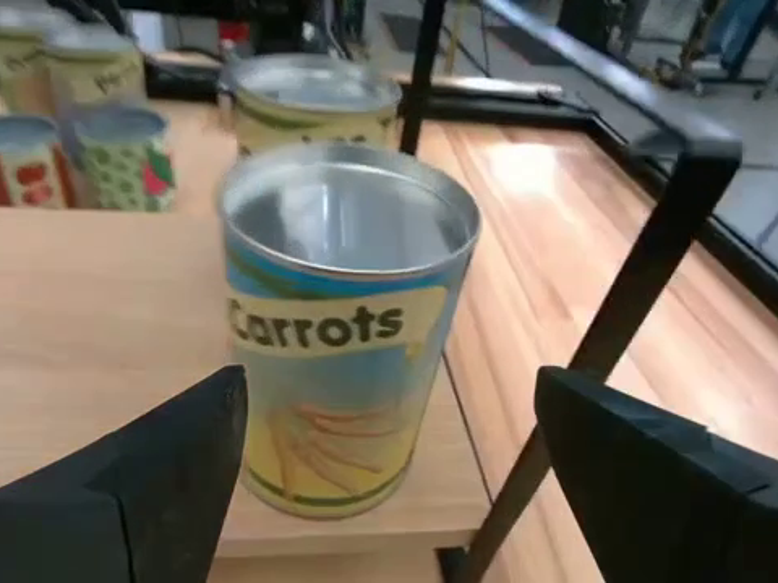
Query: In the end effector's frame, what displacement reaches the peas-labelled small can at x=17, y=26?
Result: Left 10.1 inches, then up 4.2 inches, then forward 13.1 inches.
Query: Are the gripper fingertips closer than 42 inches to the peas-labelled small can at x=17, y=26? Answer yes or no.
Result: Yes.
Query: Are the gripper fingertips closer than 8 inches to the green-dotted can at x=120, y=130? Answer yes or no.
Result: No.
